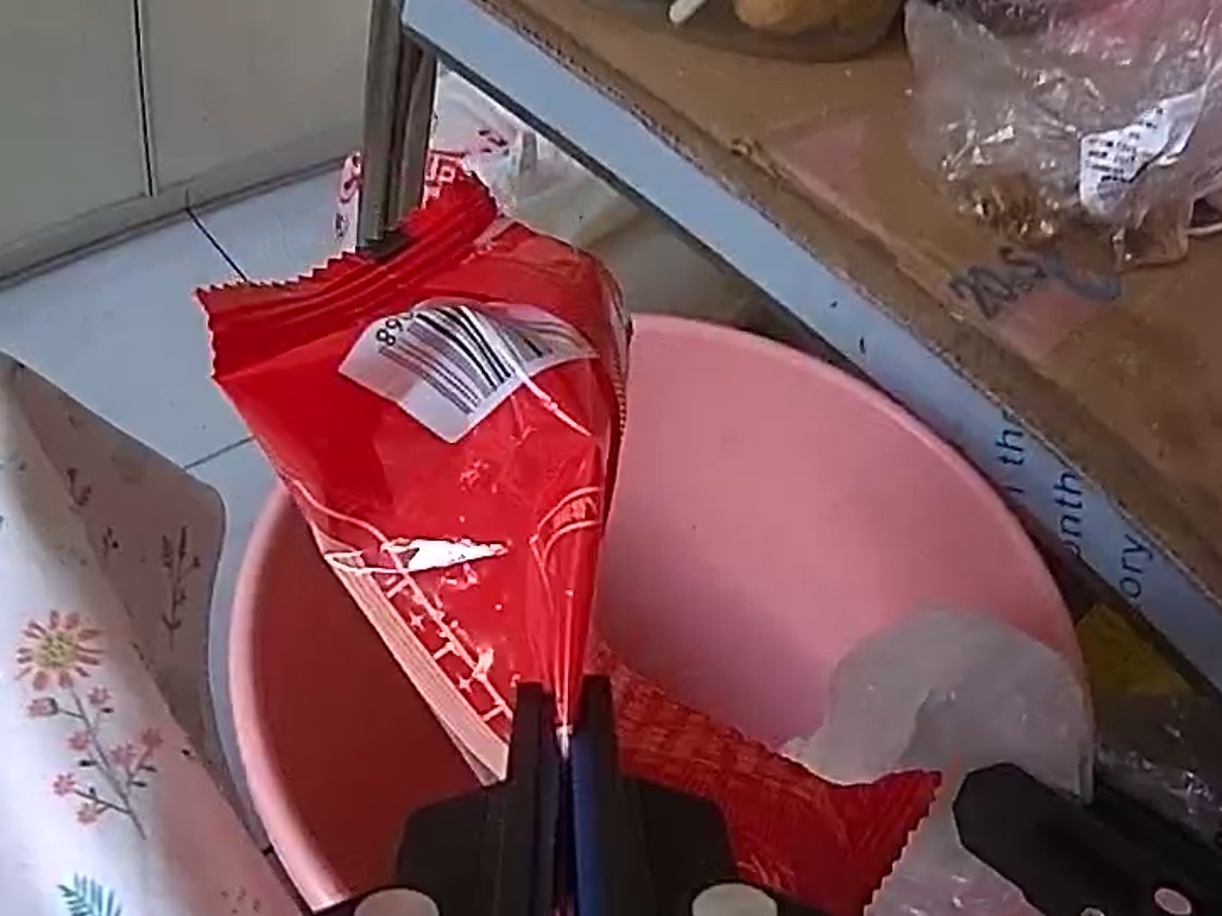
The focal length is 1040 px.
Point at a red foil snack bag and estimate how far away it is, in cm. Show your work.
Pixel: (435, 398)
Opposite edges: (323, 551), (624, 363)
Apparent size = sqrt((624 - 323)^2 + (551 - 363)^2) = 355 px
True size ≈ 5.1 cm
Distance from the camera = focal length * true size / apparent size = 1040 * 5.1 / 355 = 14.9 cm
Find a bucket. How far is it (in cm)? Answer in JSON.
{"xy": [783, 512], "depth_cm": 35.4}
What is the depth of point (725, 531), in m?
0.370
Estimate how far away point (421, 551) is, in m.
0.144
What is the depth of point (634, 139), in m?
0.393
